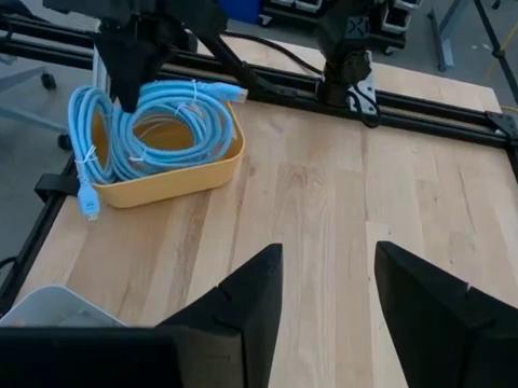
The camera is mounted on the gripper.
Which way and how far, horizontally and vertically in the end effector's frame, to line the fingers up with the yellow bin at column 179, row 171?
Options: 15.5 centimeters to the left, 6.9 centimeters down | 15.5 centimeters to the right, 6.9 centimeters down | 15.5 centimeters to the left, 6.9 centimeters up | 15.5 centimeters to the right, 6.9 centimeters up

15.5 centimeters to the left, 6.9 centimeters down

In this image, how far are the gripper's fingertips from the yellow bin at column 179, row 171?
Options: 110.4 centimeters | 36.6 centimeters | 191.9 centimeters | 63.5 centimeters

36.6 centimeters

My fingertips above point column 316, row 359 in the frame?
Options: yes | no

yes

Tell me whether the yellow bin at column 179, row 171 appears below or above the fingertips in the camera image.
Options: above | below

above

